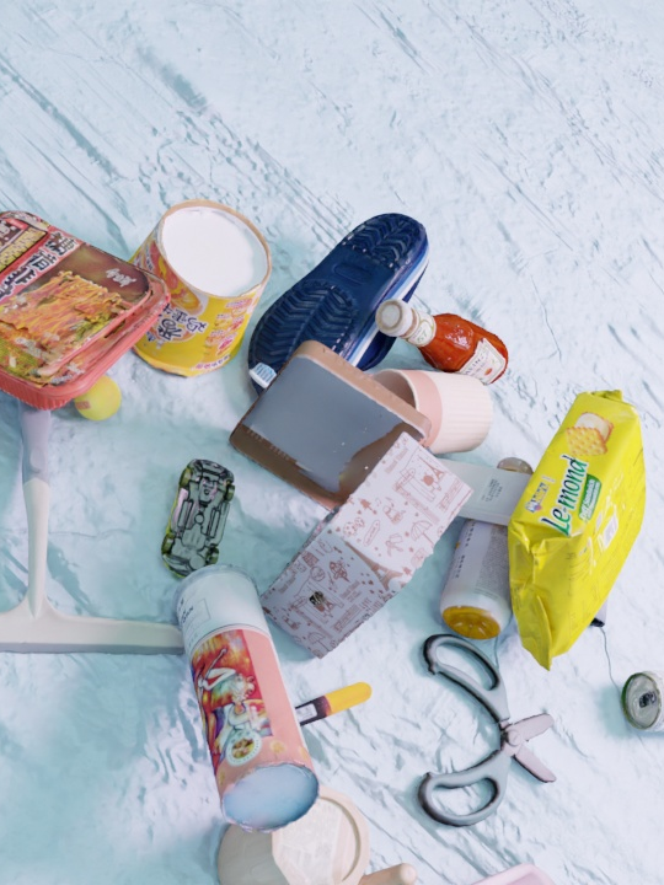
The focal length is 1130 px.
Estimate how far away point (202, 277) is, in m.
0.98
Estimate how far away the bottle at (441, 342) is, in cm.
111.6
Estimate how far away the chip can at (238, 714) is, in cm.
84.1
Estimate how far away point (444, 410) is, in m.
1.07
